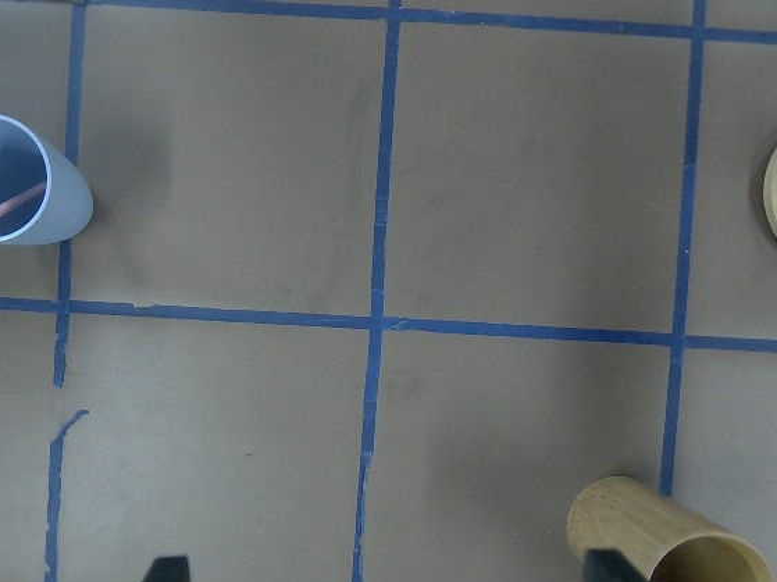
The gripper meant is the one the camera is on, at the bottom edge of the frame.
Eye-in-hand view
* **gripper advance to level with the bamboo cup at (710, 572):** 10.4 inches.
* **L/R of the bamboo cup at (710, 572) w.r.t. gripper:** Right.
